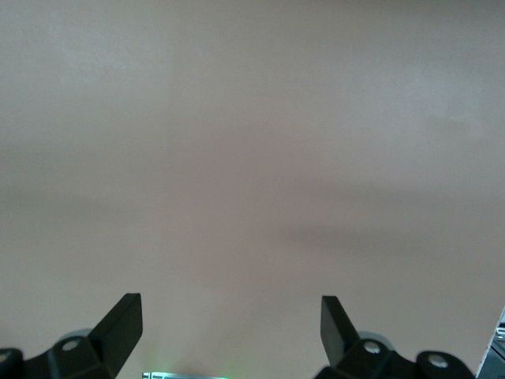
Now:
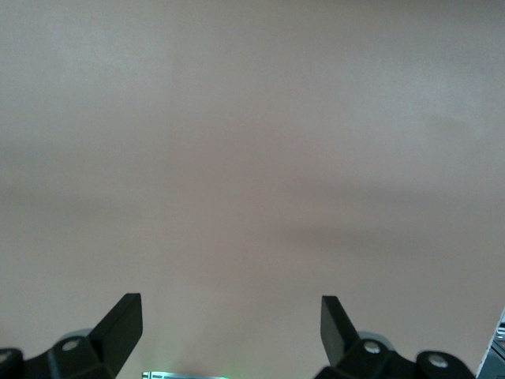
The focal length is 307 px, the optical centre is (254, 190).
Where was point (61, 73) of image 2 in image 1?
[62, 74]
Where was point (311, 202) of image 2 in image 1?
[310, 202]
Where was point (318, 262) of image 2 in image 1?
[318, 262]
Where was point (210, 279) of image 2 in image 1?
[210, 280]
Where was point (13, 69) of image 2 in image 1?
[13, 70]
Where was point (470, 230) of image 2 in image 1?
[470, 230]
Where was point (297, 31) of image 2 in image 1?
[297, 32]
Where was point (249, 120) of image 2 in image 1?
[249, 121]
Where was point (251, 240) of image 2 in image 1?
[251, 240]
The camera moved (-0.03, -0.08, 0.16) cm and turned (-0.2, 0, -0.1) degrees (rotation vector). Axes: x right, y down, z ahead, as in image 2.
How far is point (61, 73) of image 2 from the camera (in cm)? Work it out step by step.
Same point in image 1: (62, 74)
Lens distortion: small
With the camera's turn undone = (62, 74) rotated by (0.2, 0, 0.1) degrees = (62, 72)
Shift in x = 62 - 61 = 1 px, too small to triangulate
Depth ≈ 50.7 cm
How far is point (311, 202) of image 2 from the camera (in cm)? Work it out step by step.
Same point in image 1: (310, 202)
Lens distortion: small
With the camera's turn undone = (310, 202) rotated by (0.2, 0, 0.1) degrees = (310, 201)
Shift in x = 310 - 311 = -1 px, too small to triangulate
Depth ≈ 58.0 cm
